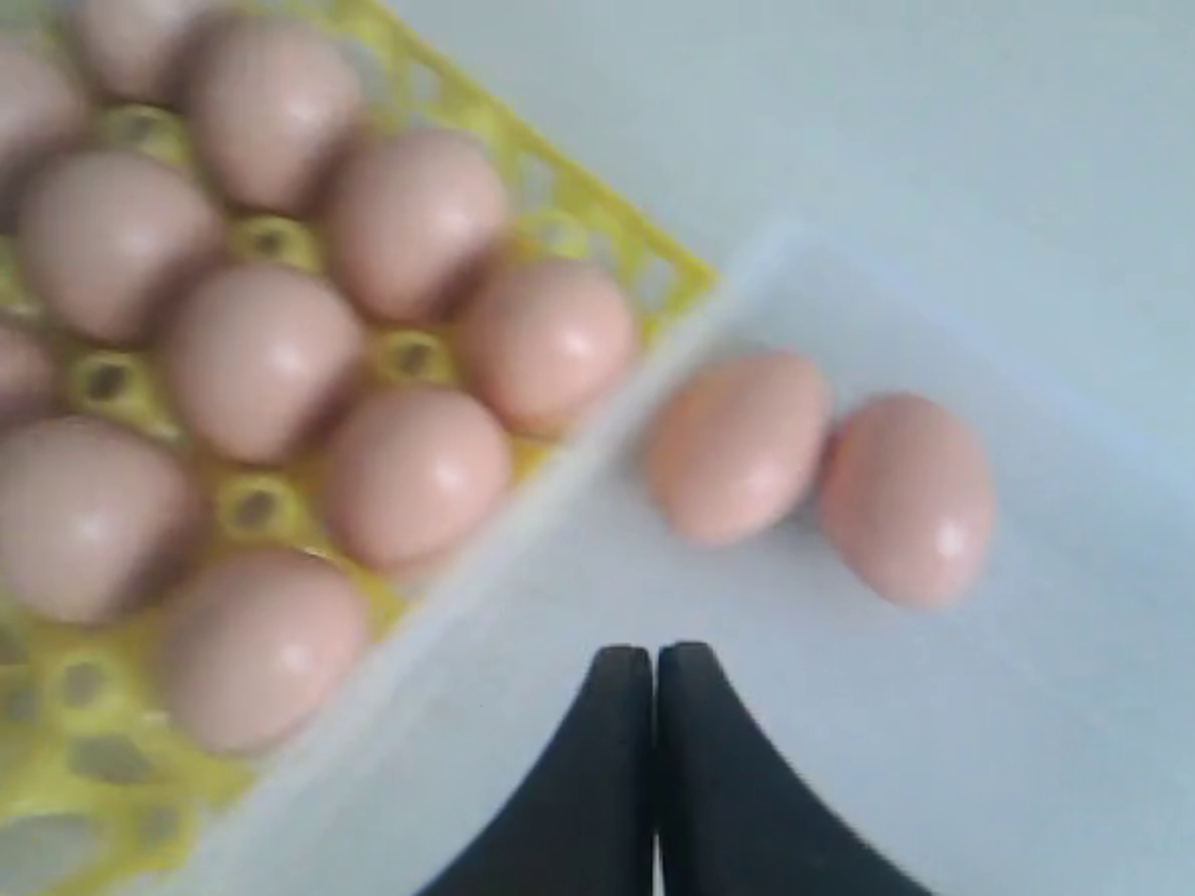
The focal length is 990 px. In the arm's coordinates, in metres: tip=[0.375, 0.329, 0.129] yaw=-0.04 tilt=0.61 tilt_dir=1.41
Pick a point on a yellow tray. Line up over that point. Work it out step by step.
Yellow tray: at (91, 758)
Where the gripper would land: (583, 708)
Error right in the image ≈ -0.111 m
Error up in the image ≈ -0.011 m
Image right, in the arm's axes = (cos(yaw), sin(yaw)) = (cos(-0.04), sin(-0.04)) = (0.999, -0.040)
Image up, in the arm's axes = (-sin(yaw), cos(yaw)) = (0.040, 0.999)
Move = error right × image right + error up × image up = -0.111 × (0.999, -0.040) + (-0.011) × (0.040, 0.999) = (-0.111, -0.007) m
Target = tip + move = (0.375, 0.329) + (-0.111, -0.007) = (0.264, 0.322) m
Length of the move = √((-0.111)² + (-0.007)²) = 0.111 m
Lined up to begin with (within 0.02 m)? 0.111 ≥ 0.02, so no
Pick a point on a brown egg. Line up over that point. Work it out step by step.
Brown egg: at (908, 493)
Where the gripper would land: (583, 708)
Error right in the image ≈ 0.075 m
Error up in the image ≈ 0.053 m
Image right, in the arm's axes = (cos(yaw), sin(yaw)) = (cos(-0.04), sin(-0.04)) = (0.999, -0.040)
Image up, in the arm's axes = (-sin(yaw), cos(yaw)) = (0.040, 0.999)
Move = error right × image right + error up × image up = 0.075 × (0.999, -0.040) + 0.053 × (0.040, 0.999) = (0.077, 0.050) m
Target = tip + move = (0.375, 0.329) + (0.077, 0.050) = (0.452, 0.379) m
Length of the move = √(0.077² + 0.050²) = 0.092 m
Lined up to begin with (within 0.02 m)? 0.092 ≥ 0.02, so no
